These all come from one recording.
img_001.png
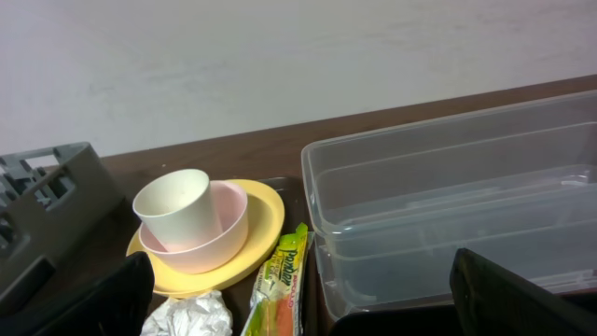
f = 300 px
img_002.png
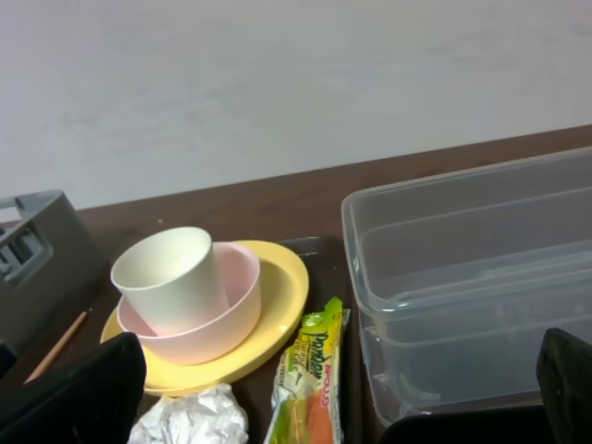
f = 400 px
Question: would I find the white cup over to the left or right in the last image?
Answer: left

